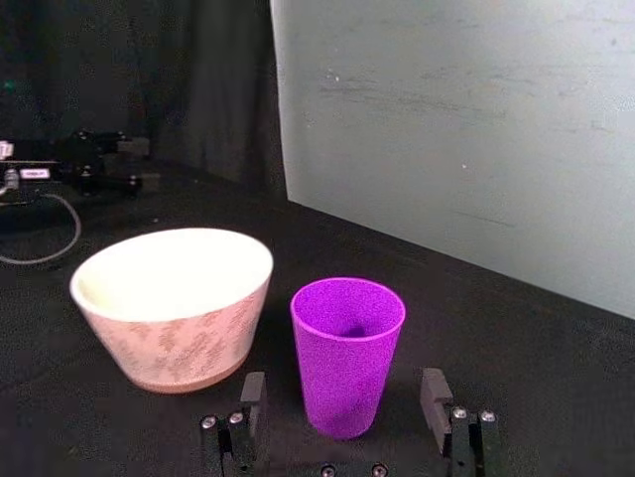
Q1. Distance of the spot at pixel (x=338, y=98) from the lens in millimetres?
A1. 877

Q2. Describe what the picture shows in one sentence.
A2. A purple cup stands between the two dark fingers of a gripper on a black surface, with a pale pink patterned bowl to its left and a grey panel and dark curtain behind.

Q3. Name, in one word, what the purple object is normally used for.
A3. Drinking

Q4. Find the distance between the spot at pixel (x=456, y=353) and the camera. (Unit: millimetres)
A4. 331

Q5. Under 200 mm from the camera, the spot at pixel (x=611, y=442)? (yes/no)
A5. no

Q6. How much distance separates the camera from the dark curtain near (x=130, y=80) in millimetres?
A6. 812

